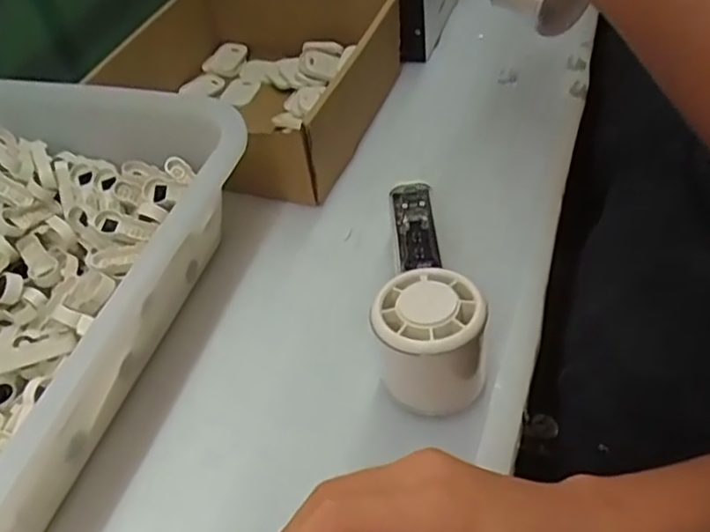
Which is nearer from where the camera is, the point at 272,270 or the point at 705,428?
the point at 272,270

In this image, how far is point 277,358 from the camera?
389mm

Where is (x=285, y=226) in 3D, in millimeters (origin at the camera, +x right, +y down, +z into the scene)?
(-49, -28, 464)

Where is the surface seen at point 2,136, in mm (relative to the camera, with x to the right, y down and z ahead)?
(-261, -96, 488)

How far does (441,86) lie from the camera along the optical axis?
1.935ft

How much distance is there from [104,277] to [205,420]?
0.356 ft

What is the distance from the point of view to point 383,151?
1.748 feet

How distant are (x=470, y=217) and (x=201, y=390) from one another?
0.716 feet

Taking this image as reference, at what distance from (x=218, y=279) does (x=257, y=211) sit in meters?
0.067

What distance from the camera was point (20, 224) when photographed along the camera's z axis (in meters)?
0.450

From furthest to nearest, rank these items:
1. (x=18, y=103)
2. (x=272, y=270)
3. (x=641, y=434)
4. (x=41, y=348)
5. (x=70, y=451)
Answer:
(x=641, y=434) → (x=18, y=103) → (x=272, y=270) → (x=41, y=348) → (x=70, y=451)

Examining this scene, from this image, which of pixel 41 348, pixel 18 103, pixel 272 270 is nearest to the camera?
pixel 41 348

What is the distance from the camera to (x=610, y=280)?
1.733ft

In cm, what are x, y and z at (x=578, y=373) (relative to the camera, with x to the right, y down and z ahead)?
(18.4, 8.9, 54.3)

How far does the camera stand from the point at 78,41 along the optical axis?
1025 millimetres

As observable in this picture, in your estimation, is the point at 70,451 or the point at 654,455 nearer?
the point at 70,451

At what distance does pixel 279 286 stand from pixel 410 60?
0.874 ft

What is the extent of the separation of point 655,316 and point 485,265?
0.551 feet

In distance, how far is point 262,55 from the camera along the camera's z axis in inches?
24.52

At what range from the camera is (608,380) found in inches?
21.00

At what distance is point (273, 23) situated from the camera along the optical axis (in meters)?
0.587

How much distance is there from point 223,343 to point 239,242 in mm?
83
